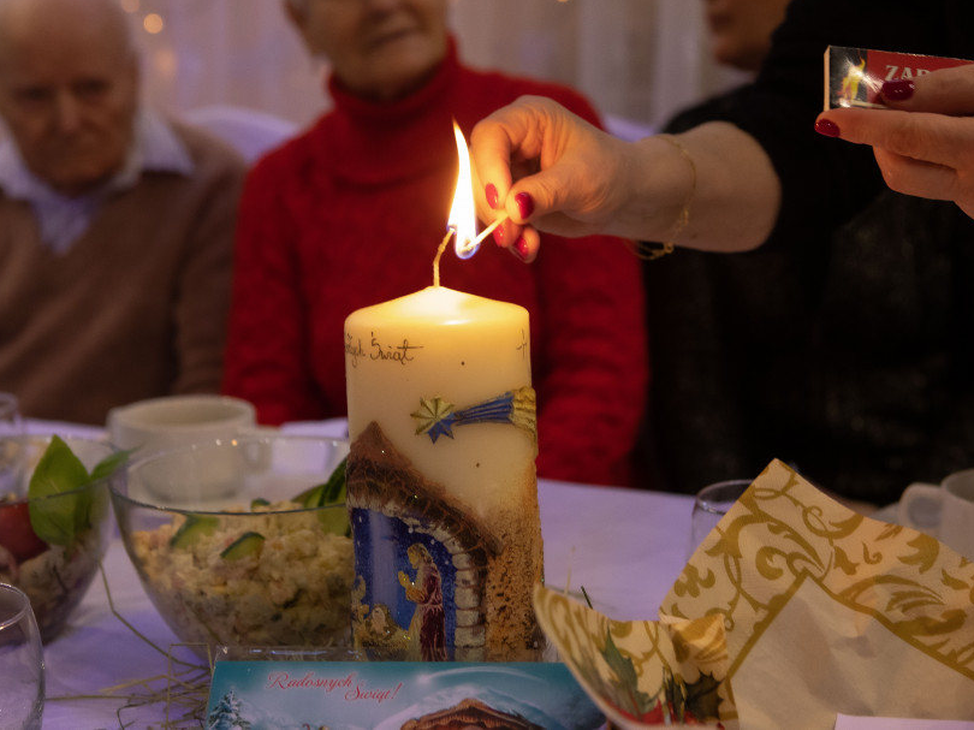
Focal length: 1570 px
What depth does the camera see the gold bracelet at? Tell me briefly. 89.4 centimeters from the camera.
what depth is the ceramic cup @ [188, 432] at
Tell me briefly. About 94.4 centimeters from the camera.
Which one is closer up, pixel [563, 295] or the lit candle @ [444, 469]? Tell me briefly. The lit candle @ [444, 469].
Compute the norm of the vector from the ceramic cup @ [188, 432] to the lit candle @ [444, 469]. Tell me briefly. Just about 30.0 centimeters.
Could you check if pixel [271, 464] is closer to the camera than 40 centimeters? no
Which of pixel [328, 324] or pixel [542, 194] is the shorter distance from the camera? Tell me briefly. Pixel [542, 194] is nearer the lens.
